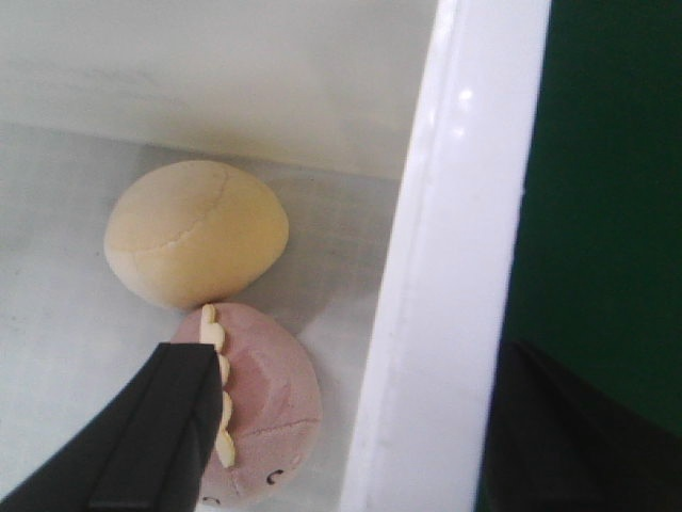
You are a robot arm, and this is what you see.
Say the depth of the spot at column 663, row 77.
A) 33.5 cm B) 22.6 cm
A
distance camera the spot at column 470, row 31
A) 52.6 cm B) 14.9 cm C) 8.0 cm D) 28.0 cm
C
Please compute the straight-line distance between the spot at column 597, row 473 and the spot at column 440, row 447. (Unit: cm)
2.4 cm
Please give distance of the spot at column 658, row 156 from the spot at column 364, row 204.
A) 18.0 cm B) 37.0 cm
A
